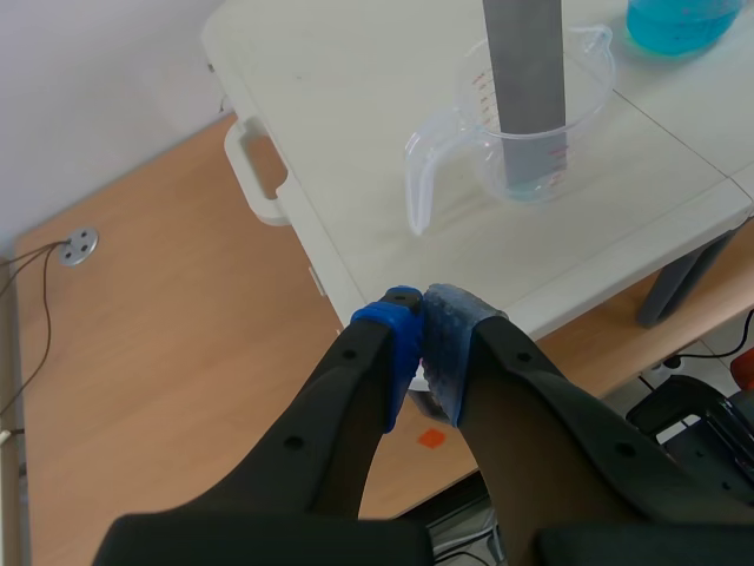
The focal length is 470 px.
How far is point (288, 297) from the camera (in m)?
0.605
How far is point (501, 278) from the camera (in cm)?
31.5
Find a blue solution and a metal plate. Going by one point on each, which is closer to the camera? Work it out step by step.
Blue solution: pixel (666, 26), depth ≈ 34.1 cm
Metal plate: pixel (83, 241), depth ≈ 75.0 cm
Compare the depths: 34.1 < 75.0
Closer to the camera: blue solution
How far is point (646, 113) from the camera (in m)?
0.342
